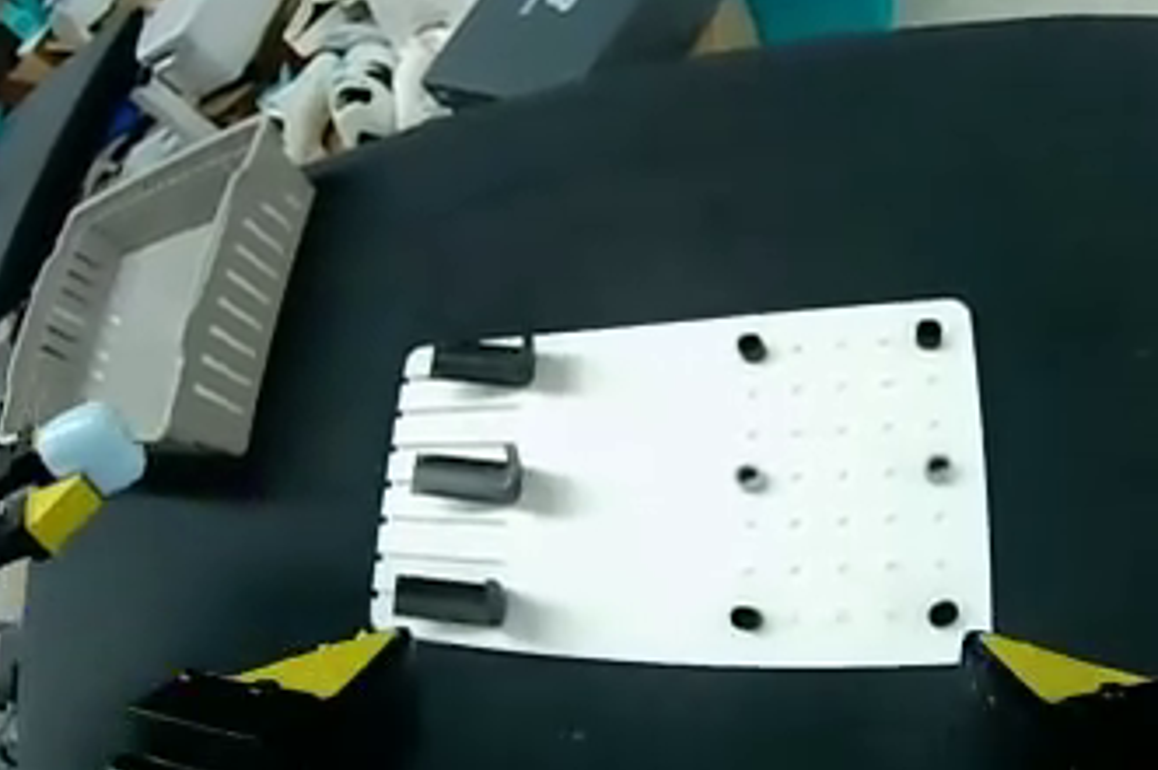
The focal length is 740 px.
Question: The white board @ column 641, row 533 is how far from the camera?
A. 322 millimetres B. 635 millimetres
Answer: A

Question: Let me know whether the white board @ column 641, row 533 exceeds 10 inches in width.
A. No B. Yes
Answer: A

